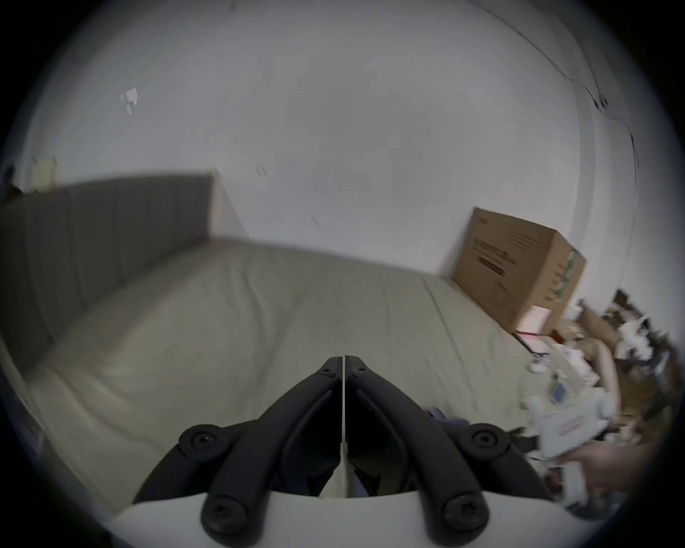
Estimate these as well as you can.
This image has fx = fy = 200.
1. Is the spot at (391,330) more in the foreground than the spot at (352,147)?
yes
2. Q: distance between the spot at (274,338) and the spot at (391,330) (mm)? A rough figure will do. Tell me briefly.
Estimated: 316 millimetres.
3. Estimate how far from the lens the spot at (371,257) is. [mm] A rough figure will do. Tell me briefly.
That's 1140 millimetres.
4. Not the pixel distance, the real one: how far is the spot at (371,257) from the spot at (352,147) (mm)? A rough figure will do. Tell me briefly.
Straight line: 607 millimetres.
